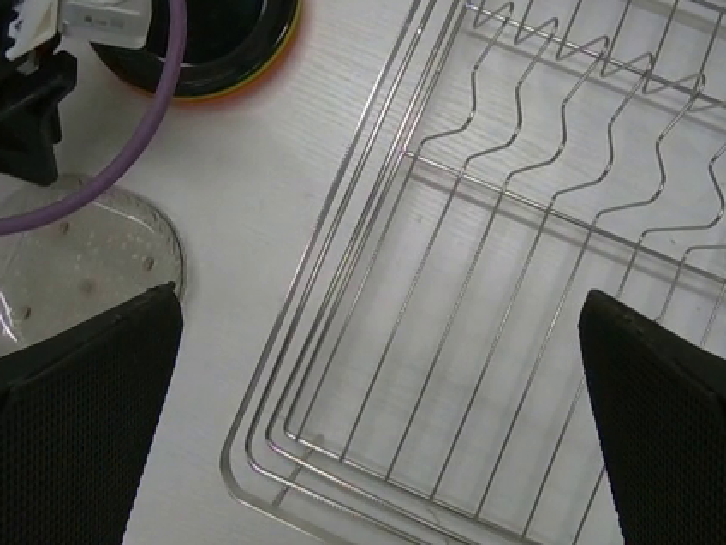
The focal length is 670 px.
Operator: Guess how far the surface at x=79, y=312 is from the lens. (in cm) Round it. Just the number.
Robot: 47
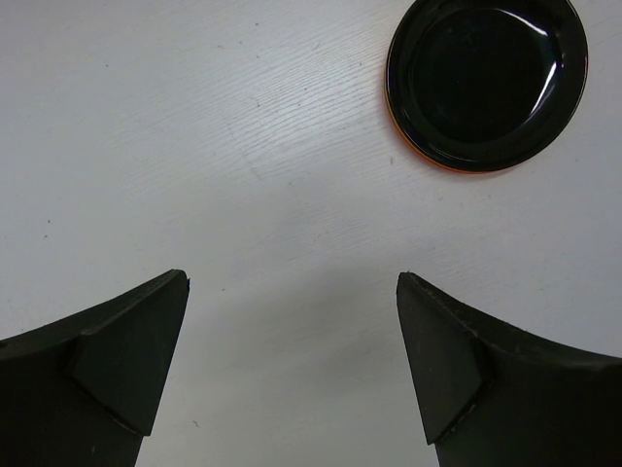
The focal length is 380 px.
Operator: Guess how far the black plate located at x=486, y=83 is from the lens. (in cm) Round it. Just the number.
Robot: 30
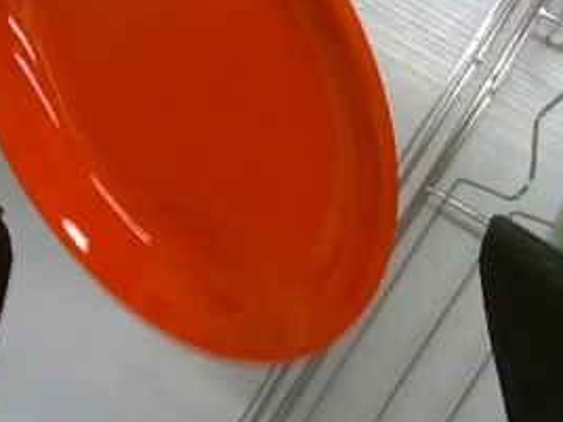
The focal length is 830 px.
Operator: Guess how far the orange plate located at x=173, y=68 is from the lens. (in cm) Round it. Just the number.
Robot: 21
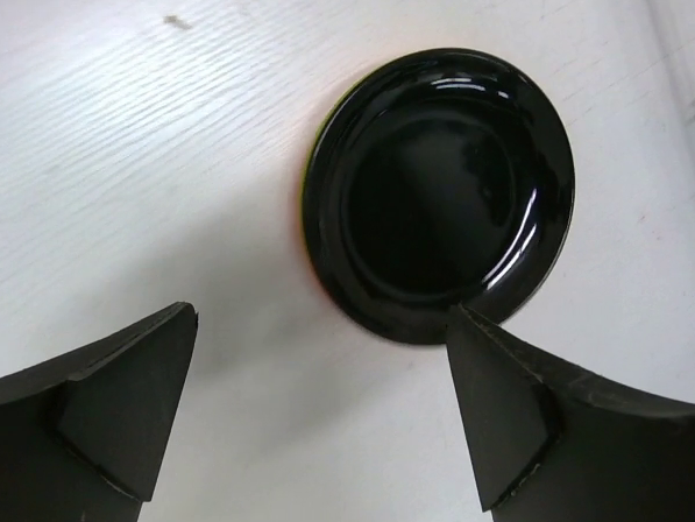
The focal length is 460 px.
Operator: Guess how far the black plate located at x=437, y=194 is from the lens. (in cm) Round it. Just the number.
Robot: 24
